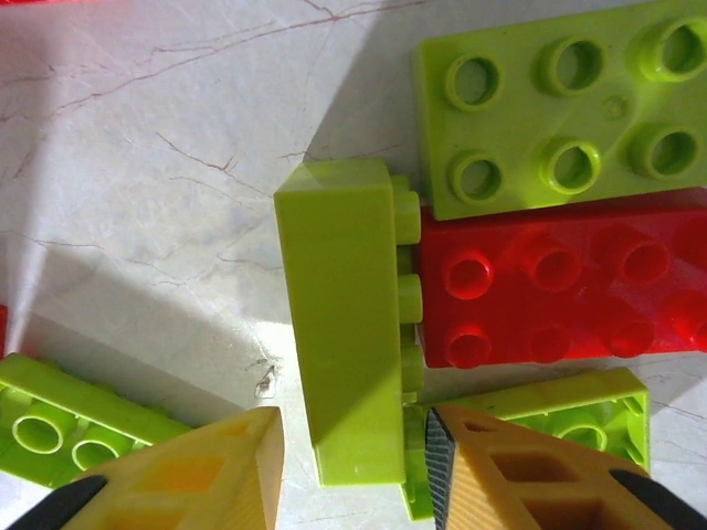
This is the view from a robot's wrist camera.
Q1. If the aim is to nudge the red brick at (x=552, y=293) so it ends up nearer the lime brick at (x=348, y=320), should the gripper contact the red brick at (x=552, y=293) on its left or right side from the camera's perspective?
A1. right

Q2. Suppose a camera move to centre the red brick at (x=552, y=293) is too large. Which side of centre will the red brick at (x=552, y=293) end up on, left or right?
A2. left

